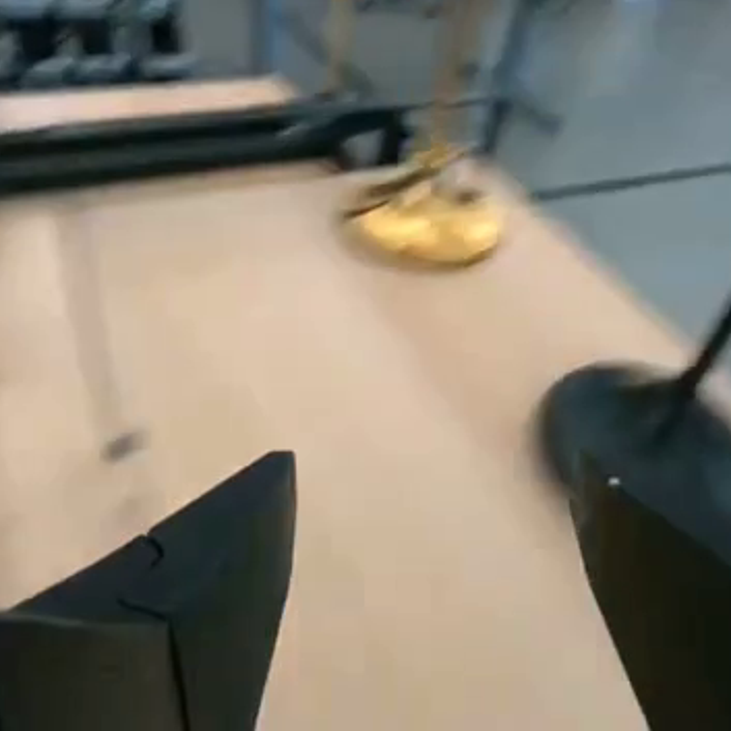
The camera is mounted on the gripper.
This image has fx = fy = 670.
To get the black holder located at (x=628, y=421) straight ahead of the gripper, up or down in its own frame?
down

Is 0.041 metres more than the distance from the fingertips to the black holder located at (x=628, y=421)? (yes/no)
no

